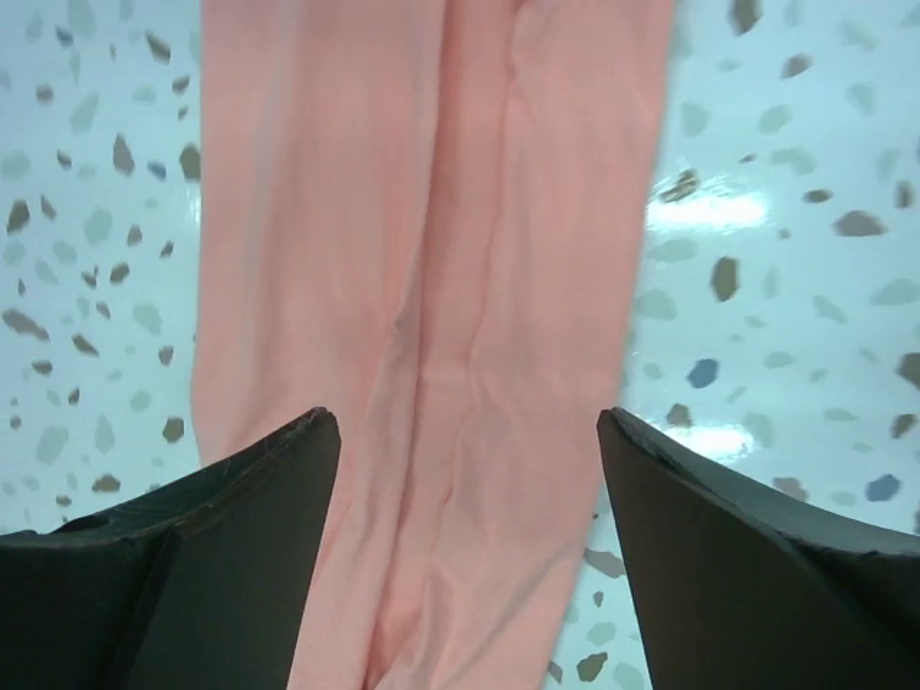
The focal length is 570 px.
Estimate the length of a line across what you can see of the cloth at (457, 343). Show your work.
True size ≈ 22.3 cm
Edge pixels: (197, 337), (622, 348)
Size in pixels = √((622 − 197)² + (348 − 337)²) = 425 px
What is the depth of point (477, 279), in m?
0.281
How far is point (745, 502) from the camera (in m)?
0.085
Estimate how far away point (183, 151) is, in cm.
29.4
